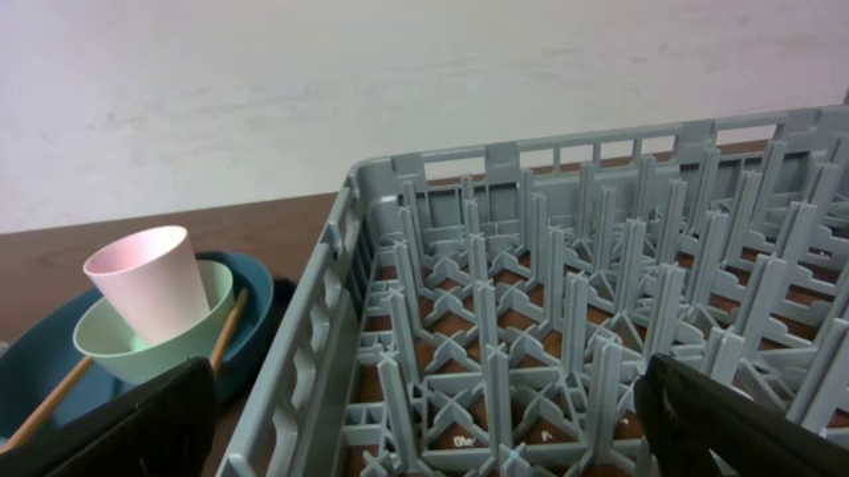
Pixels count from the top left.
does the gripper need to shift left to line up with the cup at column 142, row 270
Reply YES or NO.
YES
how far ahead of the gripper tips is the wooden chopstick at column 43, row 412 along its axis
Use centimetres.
The wooden chopstick at column 43, row 412: 12.0 cm.
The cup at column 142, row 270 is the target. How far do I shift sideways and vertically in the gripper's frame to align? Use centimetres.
The in-plane displacement from the gripper axis to the cup at column 142, row 270 amounts to 20.4 cm to the left and 8.1 cm down.
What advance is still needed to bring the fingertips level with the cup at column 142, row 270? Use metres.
Something like 0.200 m.
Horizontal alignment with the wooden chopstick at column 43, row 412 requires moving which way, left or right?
Pretty sure it's left.
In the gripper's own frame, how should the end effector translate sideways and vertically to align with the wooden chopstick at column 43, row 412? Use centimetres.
It's 23.3 cm to the left and 13.7 cm down in the gripper's frame.
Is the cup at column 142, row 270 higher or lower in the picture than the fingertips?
In the picture, the cup at column 142, row 270 appears higher than the fingertips.
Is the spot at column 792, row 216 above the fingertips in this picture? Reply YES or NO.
YES.
